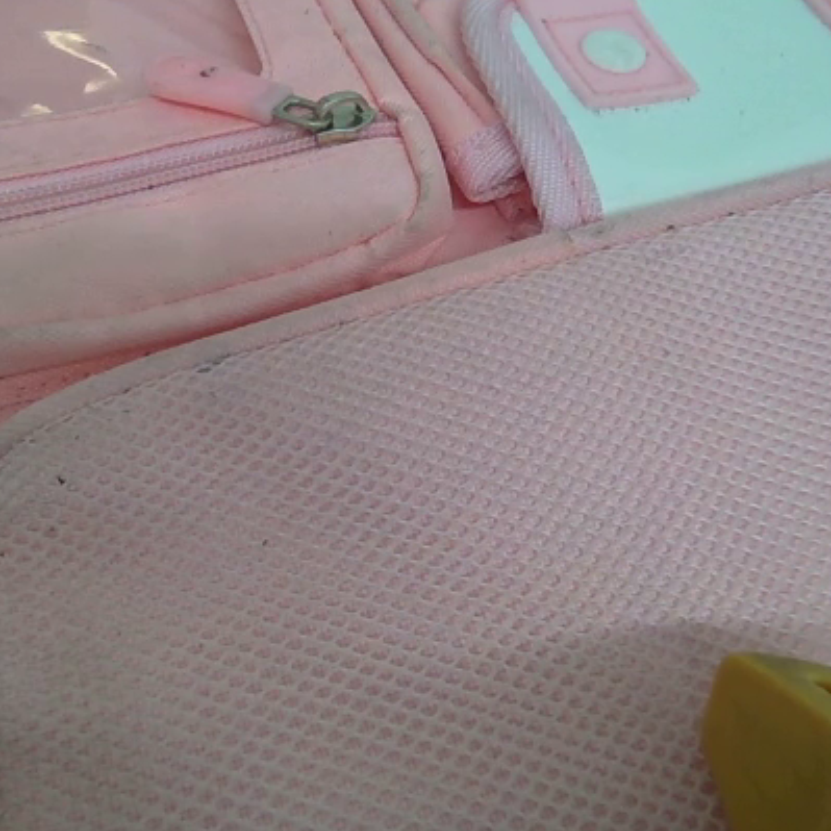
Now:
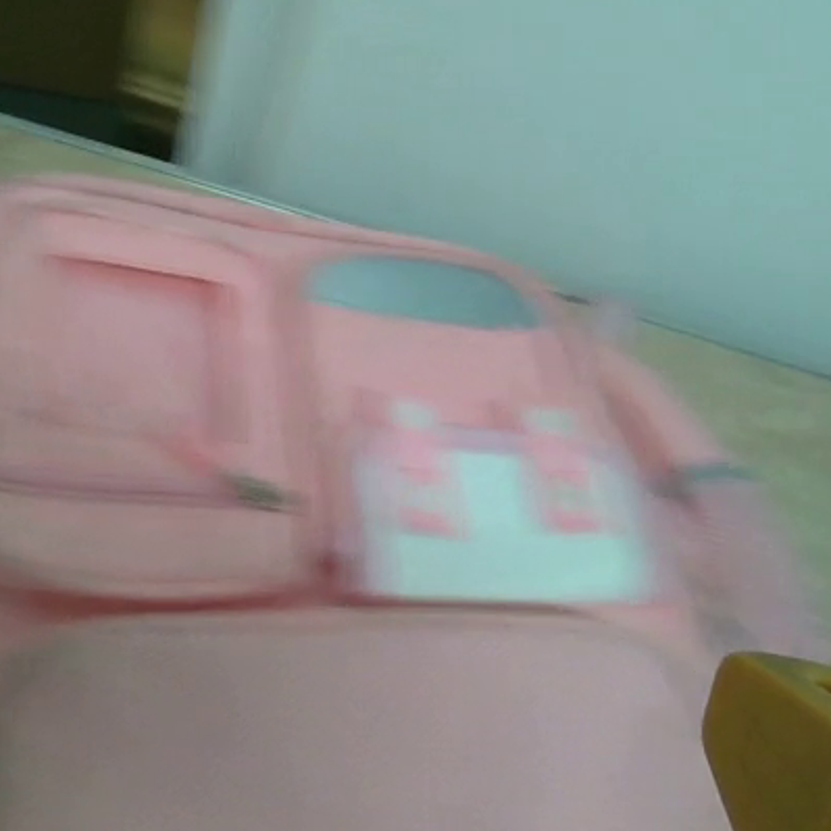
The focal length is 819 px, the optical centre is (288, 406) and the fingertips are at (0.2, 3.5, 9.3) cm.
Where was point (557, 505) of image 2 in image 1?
out of view
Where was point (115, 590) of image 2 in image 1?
[128, 327]
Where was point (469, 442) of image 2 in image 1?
out of view
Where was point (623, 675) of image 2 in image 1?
out of view
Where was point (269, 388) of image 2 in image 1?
out of view
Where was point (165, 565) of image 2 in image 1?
[203, 265]
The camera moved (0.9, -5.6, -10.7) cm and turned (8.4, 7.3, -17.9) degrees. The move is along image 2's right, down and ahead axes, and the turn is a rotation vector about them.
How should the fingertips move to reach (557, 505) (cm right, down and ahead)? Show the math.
Same point in image 1: out of view, so can't triangulate
Depth ≈ 29.0 cm
Right of the camera = (x - centre x) × depth / focal length = (557 - 288) × 29.0 / 819 = 9.5 cm
Down from the camera = (y - centre y) × depth / focal length = (505 - 406) × 29.0 / 819 = 3.5 cm
Offset = (right, down, depth) - fingertips = (9.5, 3.5, 29.0) - (0.2, 3.5, 9.3) = (9.3, 0.0, 19.7) cm
If I closed now, would that point be between the fingertips? no
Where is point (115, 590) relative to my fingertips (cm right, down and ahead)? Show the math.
Same point in image 1: (128, 327)
Lens distortion: small
Corrected for the turn = (128, 327) rotated by (-8.4, -7.3, 17.9) degrees = (34, 382)
Disparity in y = 382 - 590 = -208 px
Pixels from centre = 382 - 406 = -24 px
Depth = (focal length × move down - pixels from centre × move ahead) / disparity = (819 × (-5.6) - (-24) × (-10.7)) / (-208) = (-4586.4 - 256.8) / (-208) = -4843.2 / (-208) = 23.3 cm
Right of the camera = (x - centre x) × depth / focal length = (115 - 288) × 23.3 / 819 = -4.9 cm
Down from the camera = (y - centre y) × depth / focal length = (590 - 406) × 23.3 / 819 = 5.2 cm
Offset = (right, down, depth) - fingertips = (-4.9, 5.2, 23.3) - (0.2, 3.5, 9.3) = (-5.1, 1.7, 14.0) cm
If I closed now, would that point be between the fingertips? no
